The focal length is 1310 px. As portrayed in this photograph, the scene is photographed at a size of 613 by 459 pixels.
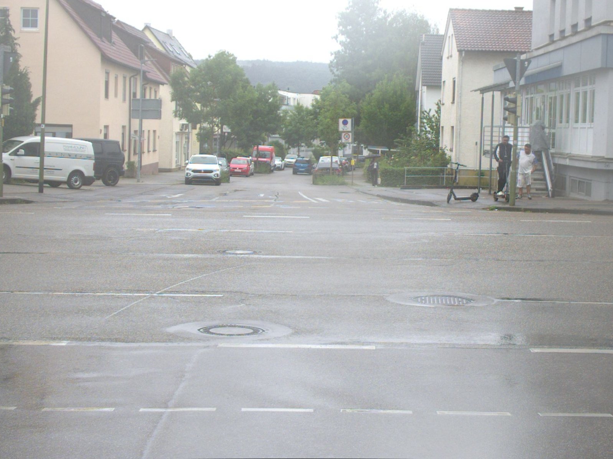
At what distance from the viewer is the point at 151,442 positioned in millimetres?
8234

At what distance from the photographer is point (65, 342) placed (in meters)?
13.0

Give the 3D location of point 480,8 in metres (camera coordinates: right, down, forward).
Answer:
(10.30, -13.02, 77.95)

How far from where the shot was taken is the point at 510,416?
939 centimetres

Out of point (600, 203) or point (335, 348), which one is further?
point (600, 203)

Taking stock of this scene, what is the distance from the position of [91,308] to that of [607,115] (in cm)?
2691

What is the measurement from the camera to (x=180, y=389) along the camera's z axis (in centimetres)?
1044

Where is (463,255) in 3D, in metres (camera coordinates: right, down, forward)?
(2.56, 0.42, 21.45)

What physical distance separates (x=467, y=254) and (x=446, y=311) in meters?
6.45

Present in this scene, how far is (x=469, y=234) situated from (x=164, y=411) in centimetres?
1589

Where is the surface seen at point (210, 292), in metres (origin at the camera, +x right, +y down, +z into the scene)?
(-1.24, 0.80, 16.87)

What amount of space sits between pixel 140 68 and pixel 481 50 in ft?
64.6

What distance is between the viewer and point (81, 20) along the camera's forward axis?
215 feet

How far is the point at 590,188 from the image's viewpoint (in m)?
42.0

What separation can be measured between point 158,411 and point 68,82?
58134 mm

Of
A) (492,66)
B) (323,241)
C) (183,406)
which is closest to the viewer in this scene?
(183,406)

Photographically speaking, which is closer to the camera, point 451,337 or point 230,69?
point 451,337

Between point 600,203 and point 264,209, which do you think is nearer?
point 264,209

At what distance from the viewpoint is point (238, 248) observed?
22.0 metres

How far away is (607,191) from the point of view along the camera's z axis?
129 ft

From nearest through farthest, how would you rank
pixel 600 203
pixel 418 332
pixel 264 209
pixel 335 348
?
pixel 335 348, pixel 418 332, pixel 264 209, pixel 600 203

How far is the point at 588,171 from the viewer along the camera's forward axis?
42045 mm

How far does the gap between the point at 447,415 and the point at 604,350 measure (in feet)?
12.5
